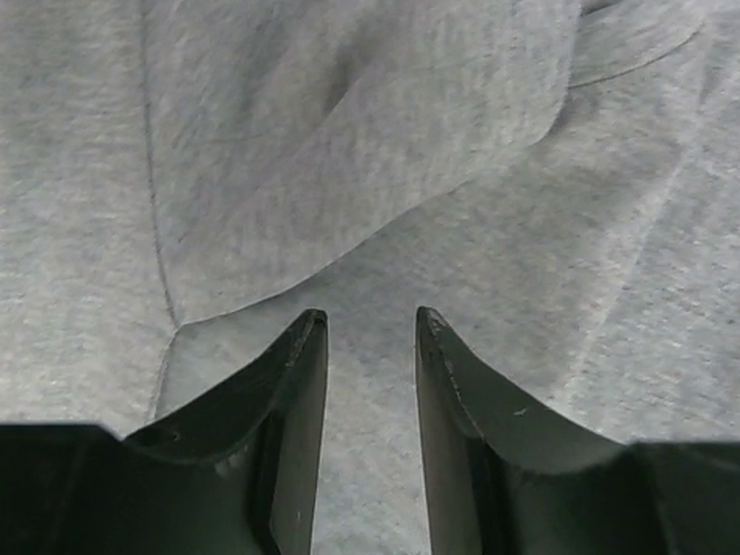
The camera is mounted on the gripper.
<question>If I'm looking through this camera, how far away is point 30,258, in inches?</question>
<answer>Roughly 7.8 inches</answer>
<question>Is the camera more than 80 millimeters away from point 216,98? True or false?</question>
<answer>True</answer>
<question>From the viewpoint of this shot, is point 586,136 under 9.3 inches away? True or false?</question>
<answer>True</answer>
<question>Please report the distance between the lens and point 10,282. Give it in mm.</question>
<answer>Roughly 200 millimeters</answer>
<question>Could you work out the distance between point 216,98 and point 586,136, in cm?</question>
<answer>Roughly 11.1 centimeters</answer>
